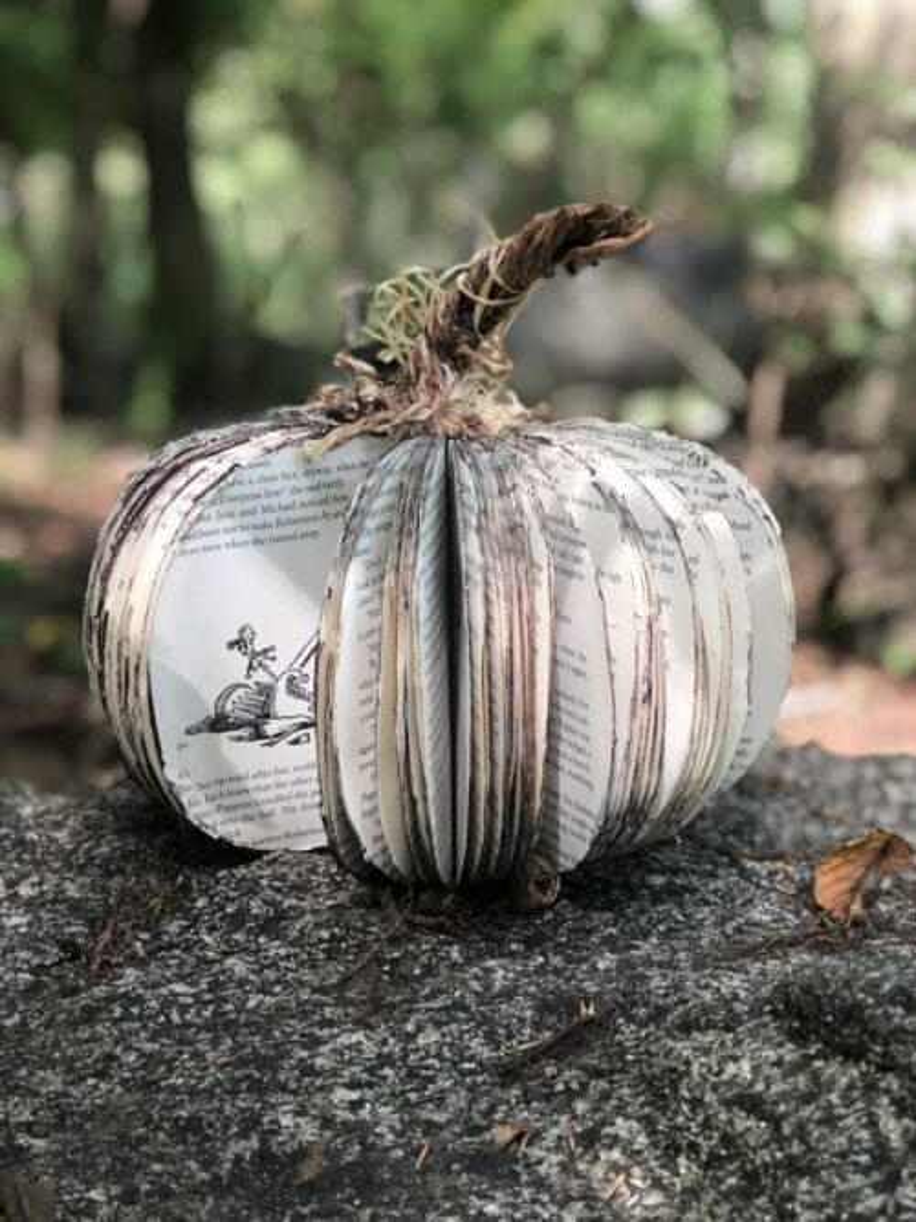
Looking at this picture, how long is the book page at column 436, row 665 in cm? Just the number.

10.4

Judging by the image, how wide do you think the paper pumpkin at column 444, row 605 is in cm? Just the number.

17.1

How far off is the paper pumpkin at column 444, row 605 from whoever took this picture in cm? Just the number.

54.4

